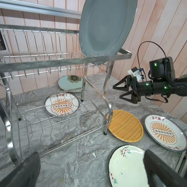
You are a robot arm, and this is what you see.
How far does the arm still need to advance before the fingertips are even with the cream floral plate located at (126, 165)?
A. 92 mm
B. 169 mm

B.

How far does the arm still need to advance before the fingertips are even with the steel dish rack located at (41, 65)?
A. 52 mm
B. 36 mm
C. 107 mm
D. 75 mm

C.

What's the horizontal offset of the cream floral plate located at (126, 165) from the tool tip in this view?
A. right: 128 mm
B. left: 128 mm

A.

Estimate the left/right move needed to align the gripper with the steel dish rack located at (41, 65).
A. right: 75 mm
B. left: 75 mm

B.

